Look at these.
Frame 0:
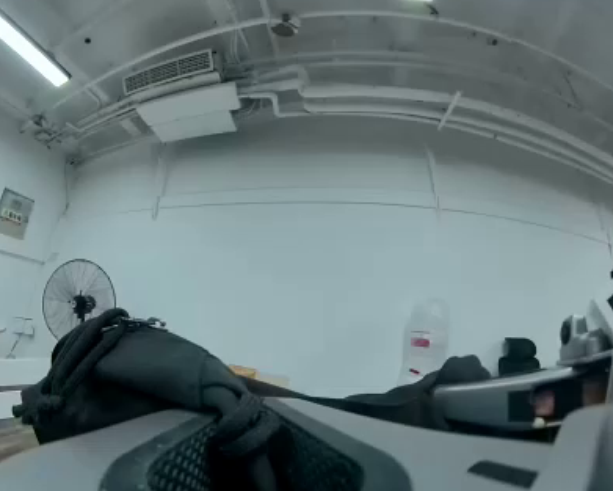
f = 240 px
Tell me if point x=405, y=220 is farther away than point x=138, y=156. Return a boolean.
false

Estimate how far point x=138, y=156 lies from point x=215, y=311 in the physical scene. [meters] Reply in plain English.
A straight line from point x=215, y=311 to point x=138, y=156 would be 2.24 metres long.

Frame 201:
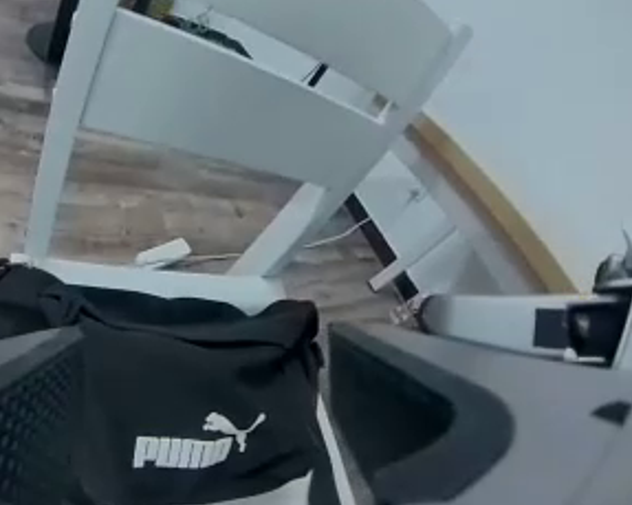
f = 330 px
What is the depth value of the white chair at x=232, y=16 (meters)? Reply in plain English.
In this image, the depth of the white chair at x=232, y=16 is roughly 0.20 metres.

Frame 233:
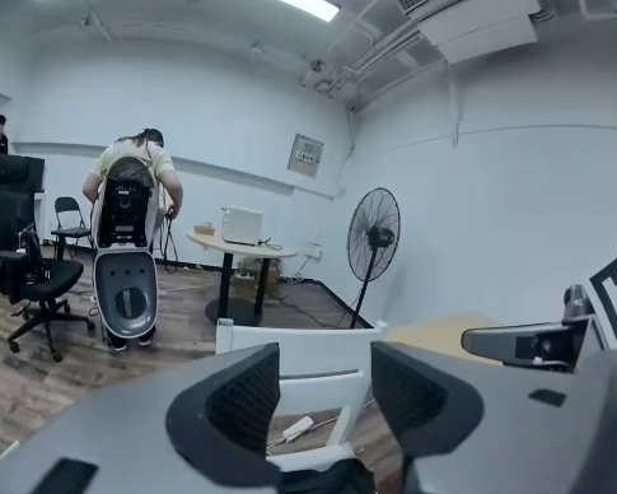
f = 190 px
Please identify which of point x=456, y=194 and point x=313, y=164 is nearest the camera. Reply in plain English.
From the camera's viewpoint, the closer of point x=456, y=194 and point x=313, y=164 is point x=456, y=194.

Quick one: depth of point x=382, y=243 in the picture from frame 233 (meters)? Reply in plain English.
The camera sees point x=382, y=243 in the picture from frame 233 at a depth of 1.55 metres.

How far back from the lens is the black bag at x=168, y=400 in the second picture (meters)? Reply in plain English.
The distance from the camera to the black bag at x=168, y=400 in the second picture is 0.22 metres.

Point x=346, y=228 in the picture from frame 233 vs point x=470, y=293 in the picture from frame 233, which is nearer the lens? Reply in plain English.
Comparing point x=346, y=228 in the picture from frame 233 and point x=470, y=293 in the picture from frame 233, the smaller distance from the camera belongs to point x=470, y=293 in the picture from frame 233.

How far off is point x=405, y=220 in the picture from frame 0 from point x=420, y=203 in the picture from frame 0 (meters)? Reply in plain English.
The distance of point x=420, y=203 in the picture from frame 0 from point x=405, y=220 in the picture from frame 0 is about 0.24 metres.

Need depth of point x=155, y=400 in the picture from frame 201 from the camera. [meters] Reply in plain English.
Point x=155, y=400 in the picture from frame 201 has a depth from the camera of 0.21 metres.

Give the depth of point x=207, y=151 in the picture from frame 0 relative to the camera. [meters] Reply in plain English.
The image puts point x=207, y=151 in the picture from frame 0 at a depth of 2.37 metres.

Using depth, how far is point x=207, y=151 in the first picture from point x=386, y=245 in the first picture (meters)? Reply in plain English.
The real-world distance between point x=207, y=151 in the first picture and point x=386, y=245 in the first picture is approximately 2.01 metres.

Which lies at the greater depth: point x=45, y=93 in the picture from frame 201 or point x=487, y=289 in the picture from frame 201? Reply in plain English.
Of point x=45, y=93 in the picture from frame 201 and point x=487, y=289 in the picture from frame 201, the more distant from the viewpoint is point x=487, y=289 in the picture from frame 201.

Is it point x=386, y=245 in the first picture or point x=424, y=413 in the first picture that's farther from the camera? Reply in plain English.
From the camera's viewpoint, the farther of point x=386, y=245 in the first picture and point x=424, y=413 in the first picture is point x=386, y=245 in the first picture.

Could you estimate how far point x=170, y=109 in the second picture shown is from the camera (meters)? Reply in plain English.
Along the camera's viewing axis, point x=170, y=109 in the second picture shown is 0.24 metres out.

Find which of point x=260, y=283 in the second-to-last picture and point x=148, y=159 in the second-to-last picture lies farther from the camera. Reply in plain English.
Looking at point x=260, y=283 in the second-to-last picture and point x=148, y=159 in the second-to-last picture, the one further back is point x=148, y=159 in the second-to-last picture.

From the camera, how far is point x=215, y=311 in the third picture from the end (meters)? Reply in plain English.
Point x=215, y=311 in the third picture from the end lies at roughly 1.83 metres from the camera.

